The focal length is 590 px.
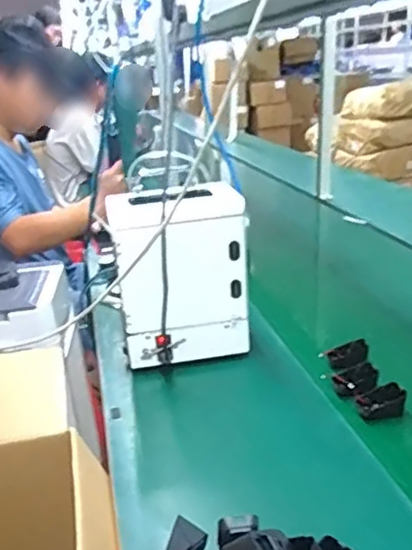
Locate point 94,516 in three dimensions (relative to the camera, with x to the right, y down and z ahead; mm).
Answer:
(-127, 274, 634)

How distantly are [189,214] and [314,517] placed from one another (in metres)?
0.525

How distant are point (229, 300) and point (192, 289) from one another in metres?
0.071

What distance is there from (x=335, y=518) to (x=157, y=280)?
0.493 m

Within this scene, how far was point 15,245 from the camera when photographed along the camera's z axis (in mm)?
1651

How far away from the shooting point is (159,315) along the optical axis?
1043mm

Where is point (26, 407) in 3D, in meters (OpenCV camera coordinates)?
(-0.254, 0.186, 0.809)

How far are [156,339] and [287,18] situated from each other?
1730 mm

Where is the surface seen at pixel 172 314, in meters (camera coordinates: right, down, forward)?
(-0.059, 0.072, 1.056)

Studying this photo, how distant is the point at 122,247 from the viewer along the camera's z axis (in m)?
1.020

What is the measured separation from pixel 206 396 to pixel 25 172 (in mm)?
1135

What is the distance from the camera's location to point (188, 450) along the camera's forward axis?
93.7cm

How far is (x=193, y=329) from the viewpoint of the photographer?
107.2cm

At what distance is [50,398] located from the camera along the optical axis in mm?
825

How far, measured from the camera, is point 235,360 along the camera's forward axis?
1.101 m

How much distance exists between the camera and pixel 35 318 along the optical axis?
106.2 cm

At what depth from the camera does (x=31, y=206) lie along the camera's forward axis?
1770 millimetres

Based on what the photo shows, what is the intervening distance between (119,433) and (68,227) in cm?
87.3
